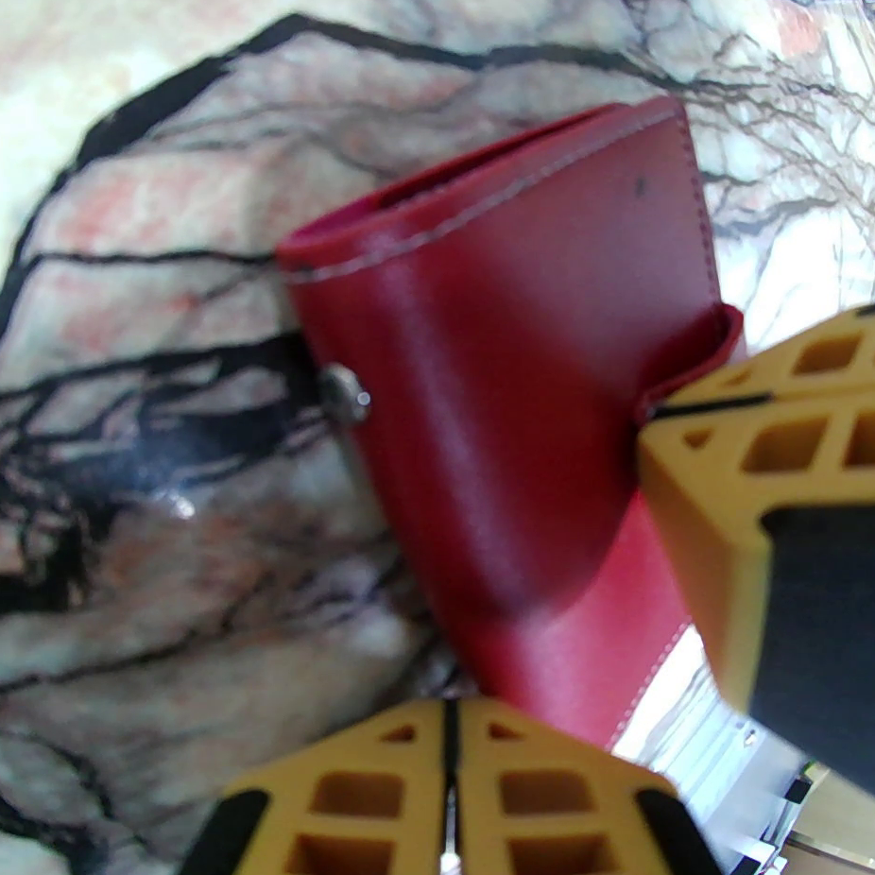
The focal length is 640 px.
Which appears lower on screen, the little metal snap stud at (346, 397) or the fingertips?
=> the fingertips
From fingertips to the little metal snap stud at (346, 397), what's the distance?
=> 5.5 centimetres
